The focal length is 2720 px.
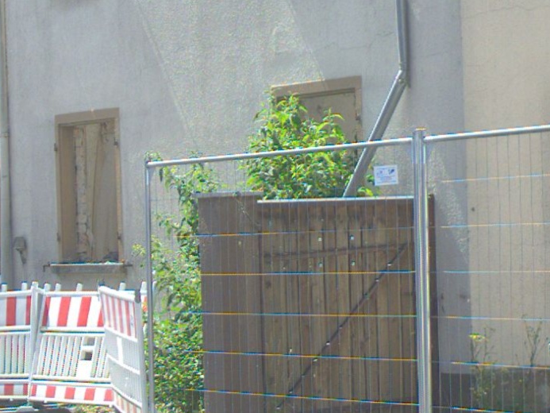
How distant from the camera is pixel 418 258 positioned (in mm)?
18715

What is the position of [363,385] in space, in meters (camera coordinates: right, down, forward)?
(0.60, 1.21, 18.52)

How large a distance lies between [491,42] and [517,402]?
2430 mm

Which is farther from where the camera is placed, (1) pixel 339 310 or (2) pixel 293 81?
(2) pixel 293 81

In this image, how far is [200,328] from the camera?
20373 millimetres

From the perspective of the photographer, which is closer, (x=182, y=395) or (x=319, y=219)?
(x=319, y=219)

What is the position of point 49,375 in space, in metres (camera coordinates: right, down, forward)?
(-1.91, 1.42, 22.99)

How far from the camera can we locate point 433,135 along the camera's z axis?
1917 cm

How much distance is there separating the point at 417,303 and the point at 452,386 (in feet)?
2.09

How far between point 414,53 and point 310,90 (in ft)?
5.11

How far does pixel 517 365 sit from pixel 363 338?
3.50 feet

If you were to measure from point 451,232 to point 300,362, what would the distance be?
1.48 meters

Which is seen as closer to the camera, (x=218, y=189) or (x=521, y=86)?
(x=521, y=86)

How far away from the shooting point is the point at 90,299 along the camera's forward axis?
22.5 meters

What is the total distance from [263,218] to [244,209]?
0.18m

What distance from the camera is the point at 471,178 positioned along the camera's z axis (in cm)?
1873

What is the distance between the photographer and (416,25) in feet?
63.2

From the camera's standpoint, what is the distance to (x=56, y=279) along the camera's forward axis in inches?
988

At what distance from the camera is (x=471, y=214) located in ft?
61.5

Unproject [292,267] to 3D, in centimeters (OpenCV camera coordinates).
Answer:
(12, 40, 1829)

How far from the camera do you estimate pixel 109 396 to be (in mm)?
21797

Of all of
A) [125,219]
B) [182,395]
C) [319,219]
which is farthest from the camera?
[125,219]

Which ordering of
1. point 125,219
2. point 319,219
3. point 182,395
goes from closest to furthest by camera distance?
point 319,219 → point 182,395 → point 125,219
